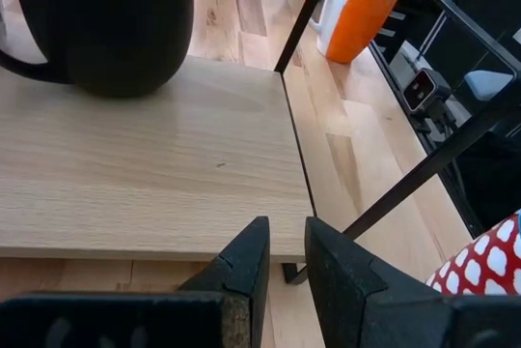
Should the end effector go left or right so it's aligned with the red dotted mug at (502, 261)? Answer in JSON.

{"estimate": "right"}

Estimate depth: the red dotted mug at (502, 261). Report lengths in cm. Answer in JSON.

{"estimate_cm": 16.6}

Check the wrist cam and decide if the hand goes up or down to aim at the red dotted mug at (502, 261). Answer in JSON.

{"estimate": "down"}

